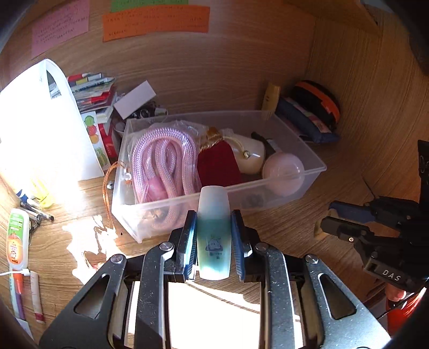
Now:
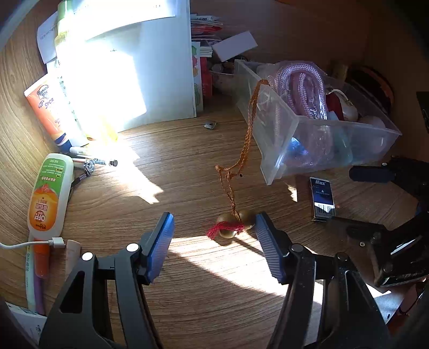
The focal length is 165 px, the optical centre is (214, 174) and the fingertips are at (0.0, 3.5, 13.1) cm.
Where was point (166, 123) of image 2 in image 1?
[86, 182]
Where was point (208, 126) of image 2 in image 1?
[109, 187]
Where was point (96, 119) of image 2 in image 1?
[38, 183]
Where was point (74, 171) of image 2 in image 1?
[30, 221]
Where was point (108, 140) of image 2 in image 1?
[49, 197]
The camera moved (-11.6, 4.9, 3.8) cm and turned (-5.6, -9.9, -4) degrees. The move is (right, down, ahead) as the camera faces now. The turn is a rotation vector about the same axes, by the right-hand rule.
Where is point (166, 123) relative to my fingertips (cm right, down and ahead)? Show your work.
In image 1: (86, 182)
Lens distortion: too large to triangulate
Estimated depth ≈ 22.0 cm
Right of the camera ≈ -6.7 cm
Down from the camera ≈ -7.2 cm
Offset = (right, down, depth) - fingertips = (-6.7, -7.2, 22.0) - (0.0, 3.5, 13.1) = (-6.7, -10.7, 8.9) cm
Between the fingers? no
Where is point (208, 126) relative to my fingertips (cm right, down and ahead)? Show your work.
In image 1: (109, 187)
Lens distortion: too large to triangulate
Estimated depth ≈ 20.9 cm
Right of the camera = (x - centre x) × depth / focal length = (208 - 214) × 20.9 / 165 = -0.8 cm
Down from the camera = (y - centre y) × depth / focal length = (126 - 174) × 20.9 / 165 = -6.1 cm
Offset = (right, down, depth) - fingertips = (-0.8, -6.1, 20.9) - (0.0, 3.5, 13.1) = (-0.8, -9.6, 7.8) cm
Between the fingers? no
